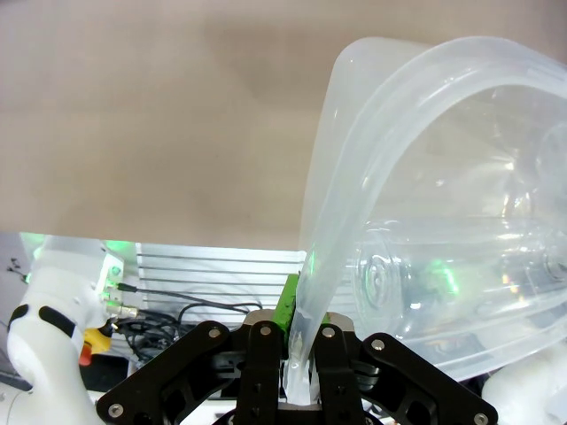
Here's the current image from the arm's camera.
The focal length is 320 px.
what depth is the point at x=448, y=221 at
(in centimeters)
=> 24.8 centimeters from the camera.
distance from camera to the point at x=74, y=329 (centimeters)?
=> Roughly 36.0 centimeters.
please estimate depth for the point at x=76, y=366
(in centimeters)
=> The camera is 33.2 centimeters from the point at x=76, y=366.
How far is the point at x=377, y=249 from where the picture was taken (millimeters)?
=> 239 millimeters or so.
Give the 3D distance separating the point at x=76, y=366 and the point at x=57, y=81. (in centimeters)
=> Approximately 34.8 centimeters.
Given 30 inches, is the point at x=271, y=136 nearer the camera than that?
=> Yes
